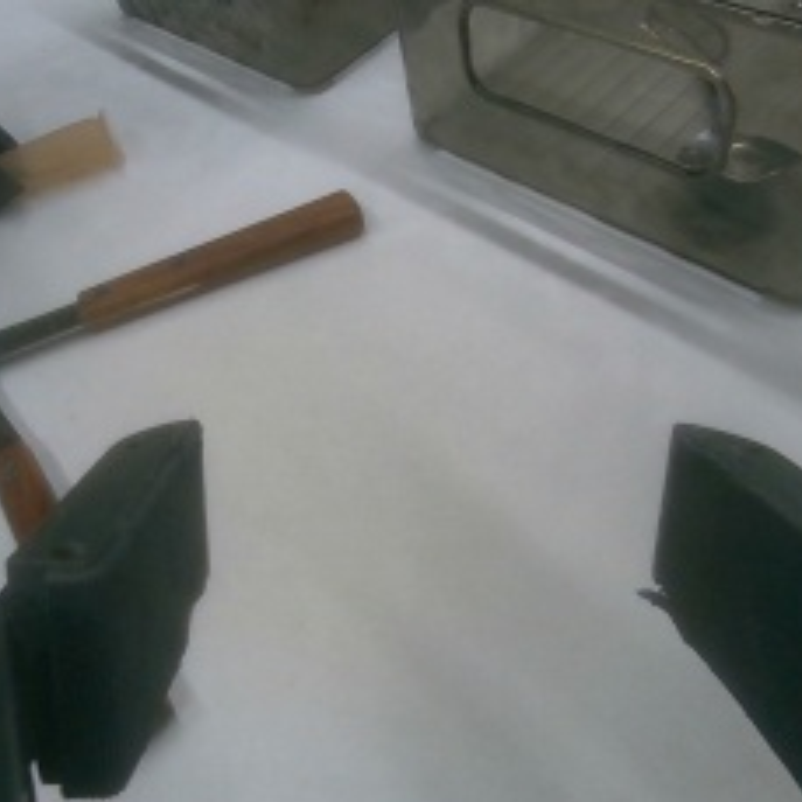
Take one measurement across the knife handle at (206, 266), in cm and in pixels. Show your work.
Real size: about 9.8 cm
Opposite edges: (78, 315), (360, 209)
Apparent size = sqrt((360 - 78)^2 + (315 - 209)^2) = 301 px
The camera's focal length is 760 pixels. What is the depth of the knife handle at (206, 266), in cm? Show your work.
Depth = focal length * real size / apparent size = 760 * 9.8 / 301 = 24.7 cm
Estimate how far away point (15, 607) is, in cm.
6.6
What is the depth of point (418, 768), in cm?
16.0
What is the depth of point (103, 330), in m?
0.25
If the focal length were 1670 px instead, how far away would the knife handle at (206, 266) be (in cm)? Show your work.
Depth = focal length * real size / apparent size = 1670 * 9.8 / 301 = 54.4 cm
